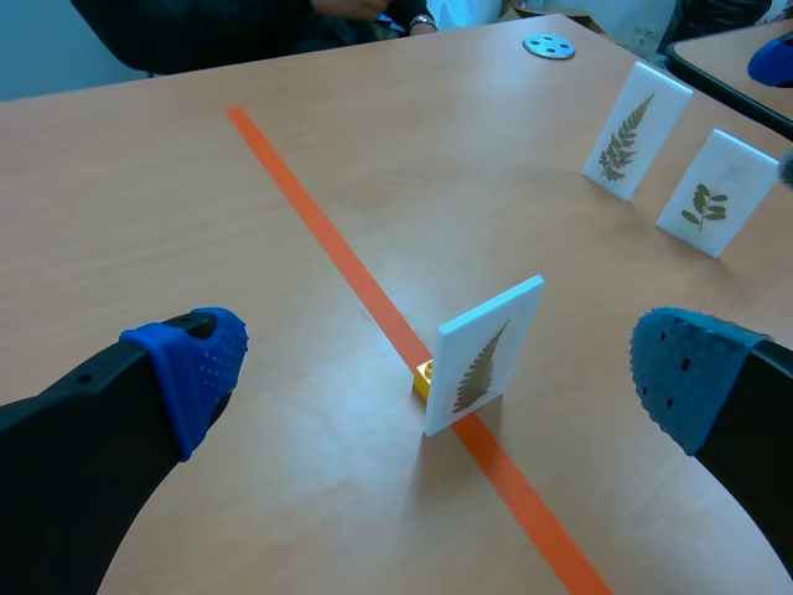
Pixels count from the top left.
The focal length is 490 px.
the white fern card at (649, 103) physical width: 5.5cm.
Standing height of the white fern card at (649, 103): 10.6cm.
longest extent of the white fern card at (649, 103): 11.0cm.
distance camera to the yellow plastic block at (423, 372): 31.4cm.
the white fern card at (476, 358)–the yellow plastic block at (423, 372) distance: 5.7cm.
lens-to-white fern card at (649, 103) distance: 42.2cm.
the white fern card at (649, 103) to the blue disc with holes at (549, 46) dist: 33.1cm.
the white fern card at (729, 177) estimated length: 9.4cm.
